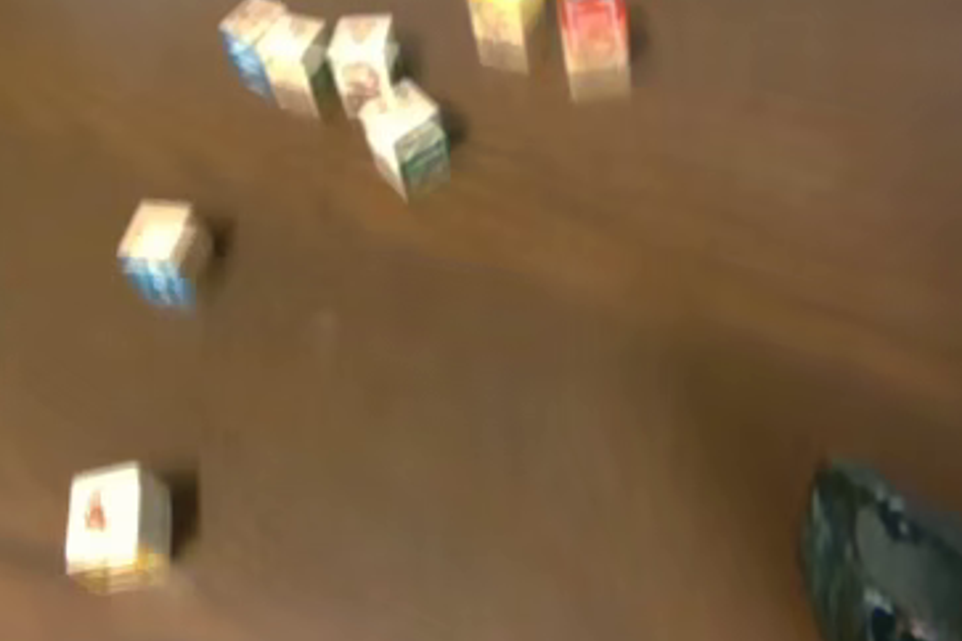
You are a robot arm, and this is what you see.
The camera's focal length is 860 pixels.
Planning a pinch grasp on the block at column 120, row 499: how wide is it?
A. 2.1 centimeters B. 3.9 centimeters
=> B
